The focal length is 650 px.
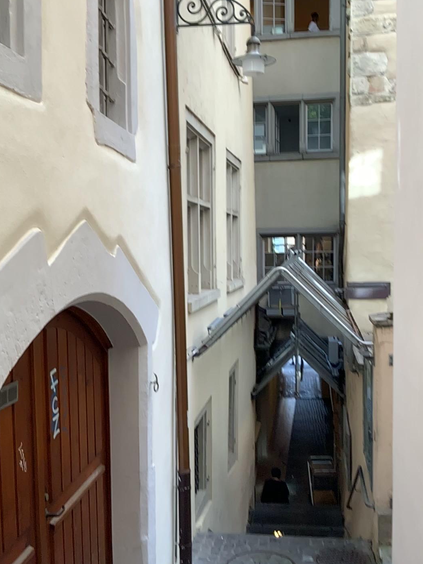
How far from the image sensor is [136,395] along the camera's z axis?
4.40 meters

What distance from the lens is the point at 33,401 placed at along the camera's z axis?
318 centimetres

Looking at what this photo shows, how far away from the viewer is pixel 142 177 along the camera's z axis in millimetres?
4424

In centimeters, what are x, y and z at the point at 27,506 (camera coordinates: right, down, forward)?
(-89, 108, 311)

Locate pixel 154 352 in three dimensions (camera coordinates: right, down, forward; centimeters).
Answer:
(-40, 50, 454)

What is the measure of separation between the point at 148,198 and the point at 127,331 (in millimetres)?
1025

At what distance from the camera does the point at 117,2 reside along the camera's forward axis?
12.5ft

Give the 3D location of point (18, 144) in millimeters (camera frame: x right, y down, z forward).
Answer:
(-710, -507, 2409)

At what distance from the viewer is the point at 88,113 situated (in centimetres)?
317

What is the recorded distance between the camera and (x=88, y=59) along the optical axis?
10.3 feet

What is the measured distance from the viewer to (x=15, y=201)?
2391 millimetres

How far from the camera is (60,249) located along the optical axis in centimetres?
286

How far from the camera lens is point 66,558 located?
3647mm

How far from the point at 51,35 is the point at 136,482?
2.95 meters
